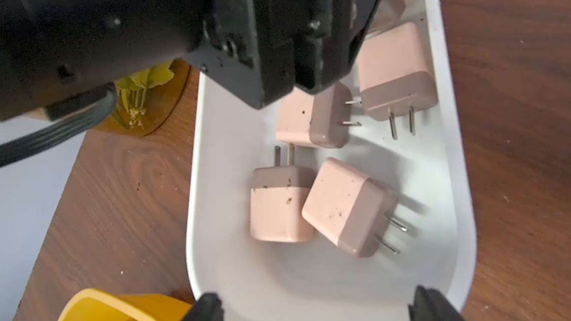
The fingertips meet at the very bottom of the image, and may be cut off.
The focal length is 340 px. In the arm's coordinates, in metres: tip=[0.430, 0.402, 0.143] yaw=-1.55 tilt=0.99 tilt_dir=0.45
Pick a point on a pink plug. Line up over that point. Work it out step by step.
Pink plug: pixel (349, 205)
Spot straight below the gripper: (424, 294)
Gap right in the image ≈ -0.029 m
Gap up in the image ≈ 0.044 m
Image right, in the arm's axes = (cos(yaw), sin(yaw)) = (cos(-1.55), sin(-1.55)) = (0.021, -1.000)
Image up, in the arm's axes = (-sin(yaw), cos(yaw)) = (1.000, 0.021)
Move = gap right × image right + gap up × image up = -0.029 × (0.021, -1.000) + 0.044 × (1.000, 0.021) = (0.043, 0.030) m
Target = tip + move = (0.430, 0.402) + (0.043, 0.030) = (0.473, 0.432) m
Length of the move = √(0.043² + 0.030²) = 0.052 m
Lined up before moving (within 0.02 m)? 0.052 ≥ 0.02, so no
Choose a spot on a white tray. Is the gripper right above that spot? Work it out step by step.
White tray: pixel (313, 302)
Spot straight below the gripper: (424, 294)
Gap right in the image ≈ -0.064 m
Gap up in the image ≈ -0.007 m
Image right, in the arm's axes = (cos(yaw), sin(yaw)) = (cos(-1.55), sin(-1.55)) = (0.021, -1.000)
Image up, in the arm's axes = (-sin(yaw), cos(yaw)) = (1.000, 0.021)
Move = gap right × image right + gap up × image up = -0.064 × (0.021, -1.000) + (-0.007) × (1.000, 0.021) = (-0.008, 0.064) m
Target = tip + move = (0.430, 0.402) + (-0.008, 0.064) = (0.422, 0.466) m
Length of the move = √((-0.008)² + 0.064²) = 0.064 m
Lined up (within 0.02 m)? 0.064 ≥ 0.02, so no
